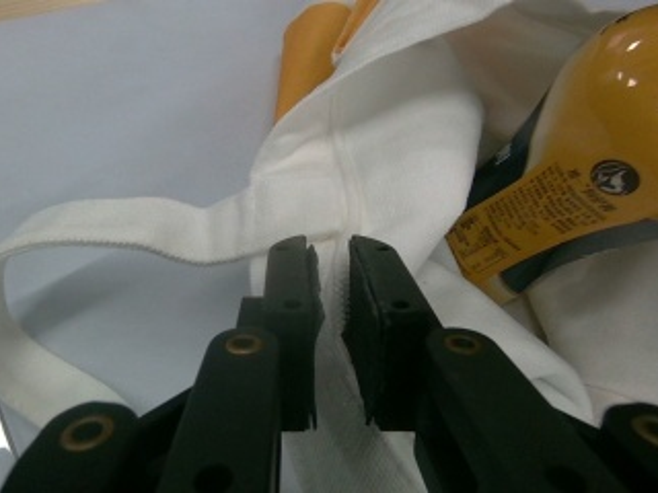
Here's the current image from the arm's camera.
Give me the depth of the spot at (103, 319). 177 mm
Give me the depth of the spot at (190, 165). 214 mm
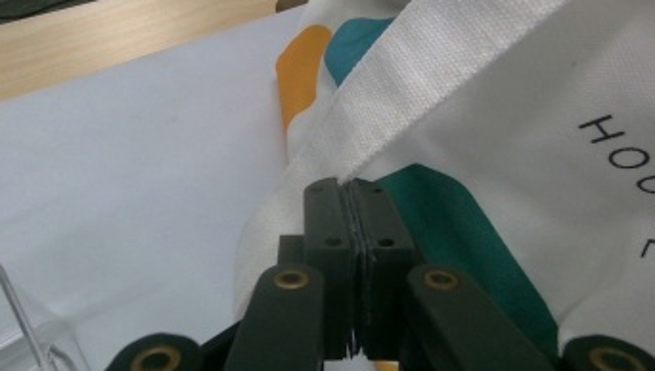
Give me the depth of the spot at (6, 303). 193 mm
Give me the depth of the spot at (447, 322). 62 mm
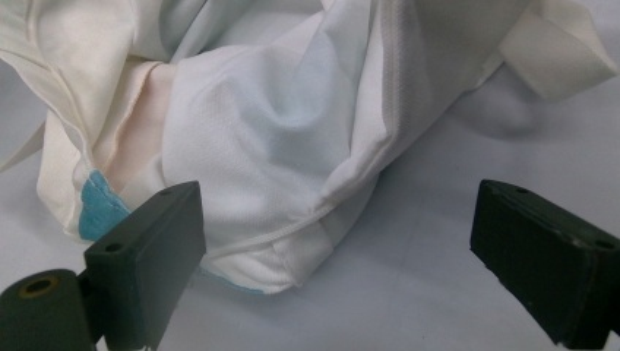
Give me the depth of the spot at (123, 18). 204 mm
Give me the depth of the spot at (179, 164). 152 mm
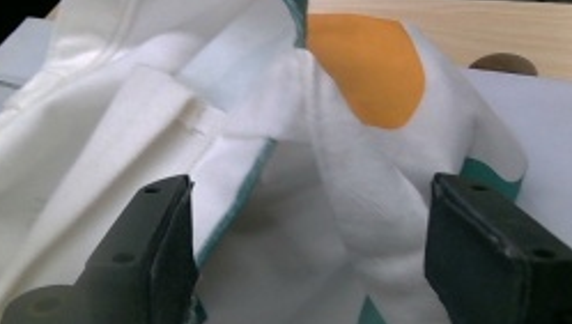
Give me the depth of the spot at (465, 90). 243 mm
Give me the depth of the spot at (469, 58). 388 mm
